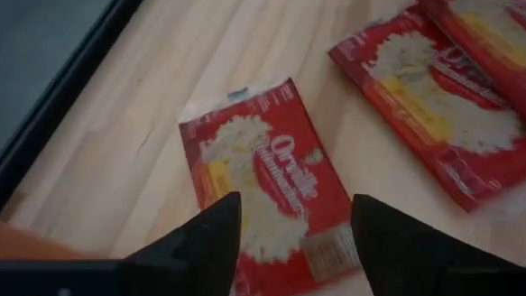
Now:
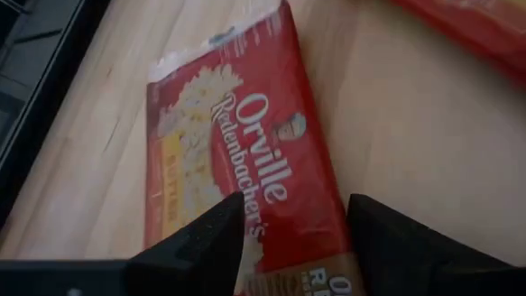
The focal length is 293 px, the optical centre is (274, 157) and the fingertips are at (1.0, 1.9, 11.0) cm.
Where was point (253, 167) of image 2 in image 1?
[290, 180]
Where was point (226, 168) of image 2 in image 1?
[270, 181]
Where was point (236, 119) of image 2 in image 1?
[272, 151]
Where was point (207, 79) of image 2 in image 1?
[240, 124]
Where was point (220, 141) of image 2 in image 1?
[262, 164]
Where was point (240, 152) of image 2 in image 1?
[278, 171]
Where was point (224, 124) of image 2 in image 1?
[262, 154]
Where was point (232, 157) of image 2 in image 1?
[273, 174]
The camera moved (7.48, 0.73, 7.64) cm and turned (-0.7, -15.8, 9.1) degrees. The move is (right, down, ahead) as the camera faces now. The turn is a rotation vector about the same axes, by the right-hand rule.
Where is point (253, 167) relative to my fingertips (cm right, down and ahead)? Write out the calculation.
Match in image 1: (290, 180)
Lens distortion: small
Without the rotation = (290, 180) rotated by (0.7, 15.8, -9.1) degrees = (378, 168)
Shift in x = 378 − 253 = 125 px
Pixels from centre = 378 − 274 = 104 px
Depth = (focal length × move right − pixels from centre × move ahead) / shift = (293 × 7.48 − 104 × 7.64) / 125 = (2191.64 − 794.56) / 125 = 1397.08 / 125 = 11.2 cm
Right of the camera = (x − centre x) × depth / focal length = (253 − 274) × 11.2 / 293 = -0.8 cm
Down from the camera = (y − centre y) × depth / focal length = (167 − 157) × 11.2 / 293 = 0.4 cm
Offset = (right, down, depth) − fingertips = (-0.8, 0.4, 11.2) − (1.0, 1.9, 11.0) = (-1.8, -1.5, 0.2) cm
Between the fingers? maybe
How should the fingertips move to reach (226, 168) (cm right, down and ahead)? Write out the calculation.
Match in image 1: (270, 181)
Lens distortion: small
Without the rotation = (270, 181) rotated by (0.7, 15.8, -9.1) degrees = (356, 172)
Shift in x = 356 − 226 = 130 px
Pixels from centre = 356 − 274 = 82 px
Depth = (focal length × move right − pixels from centre × move ahead) / shift = (293 × 7.48 − 82 × 7.64) / 130 = (2191.64 − 626.48) / 130 = 1565.16 / 130 = 12.0 cm
Right of the camera = (x − centre x) × depth / focal length = (226 − 274) × 12.0 / 293 = -2.0 cm
Down from the camera = (y − centre y) × depth / focal length = (168 − 157) × 12.0 / 293 = 0.5 cm
Offset = (right, down, depth) − fingertips = (-2.0, 0.5, 12.0) − (1.0, 1.9, 11.0) = (-3.0, -1.4, 1.0) cm
Between the fingers? maybe
